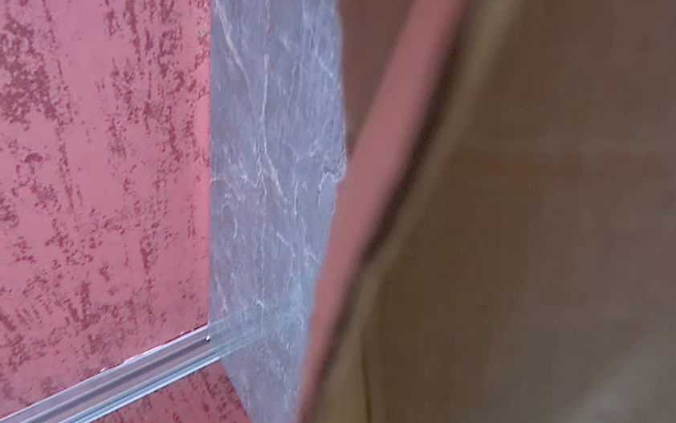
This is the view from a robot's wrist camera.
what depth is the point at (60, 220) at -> About 43 cm.
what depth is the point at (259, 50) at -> About 29 cm.
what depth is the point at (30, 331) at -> About 51 cm.
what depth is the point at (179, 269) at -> About 57 cm.
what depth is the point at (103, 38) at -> About 34 cm.
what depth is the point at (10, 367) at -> About 53 cm.
